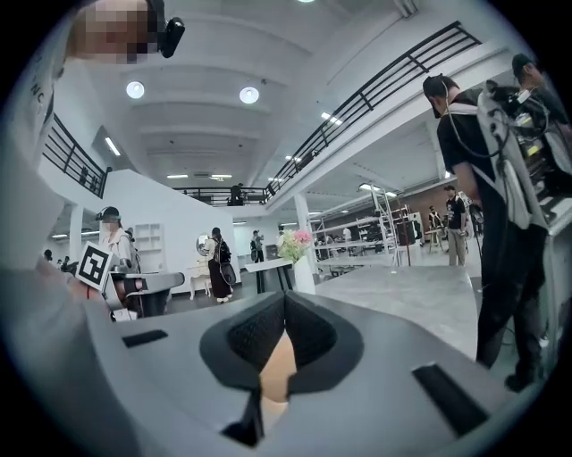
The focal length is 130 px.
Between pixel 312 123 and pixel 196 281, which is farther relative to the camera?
pixel 312 123

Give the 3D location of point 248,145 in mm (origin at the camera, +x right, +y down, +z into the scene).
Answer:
(-1793, -3939, 5868)

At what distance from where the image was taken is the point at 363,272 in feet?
2.424

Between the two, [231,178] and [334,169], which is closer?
[334,169]

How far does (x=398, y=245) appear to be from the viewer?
218.2 cm

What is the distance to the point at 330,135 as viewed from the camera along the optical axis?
281.7 centimetres

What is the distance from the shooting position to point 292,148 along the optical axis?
20.268 feet

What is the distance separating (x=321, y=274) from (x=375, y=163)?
10.634 ft

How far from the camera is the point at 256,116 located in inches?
174.40

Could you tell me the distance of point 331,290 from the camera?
1.942 ft

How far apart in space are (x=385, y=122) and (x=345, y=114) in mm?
1299

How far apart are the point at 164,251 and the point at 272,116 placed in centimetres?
585.7

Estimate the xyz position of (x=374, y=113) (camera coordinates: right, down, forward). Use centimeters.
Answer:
(140.4, -179.3, 152.6)

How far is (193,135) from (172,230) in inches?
176.38

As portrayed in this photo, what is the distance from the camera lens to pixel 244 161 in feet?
22.363

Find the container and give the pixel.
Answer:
[276, 374]

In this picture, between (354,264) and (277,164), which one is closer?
(354,264)

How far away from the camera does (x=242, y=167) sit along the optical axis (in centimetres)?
729.1
